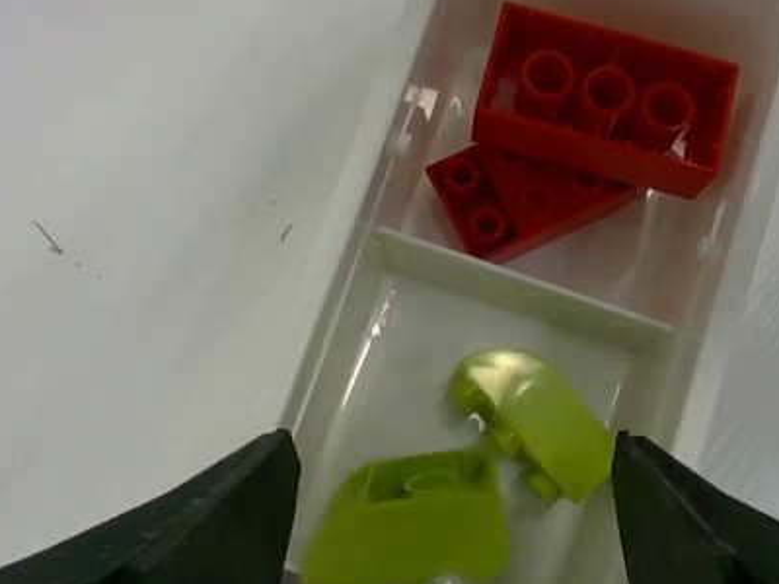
To sit at the horizontal centre of the frame, the glossy red rectangular brick at (581,96) should move left.
If the robot picked up the glossy red rectangular brick at (581,96), it would carry it to the white plastic tray at (460,304) by moving it to the left in the frame.
The answer for where the white plastic tray at (460,304) is vertically in the image relative to the glossy red rectangular brick at (581,96) is down.
